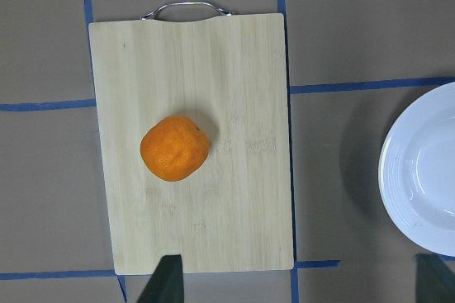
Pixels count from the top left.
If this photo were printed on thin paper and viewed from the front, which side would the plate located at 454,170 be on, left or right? right
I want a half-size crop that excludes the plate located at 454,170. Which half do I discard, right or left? right
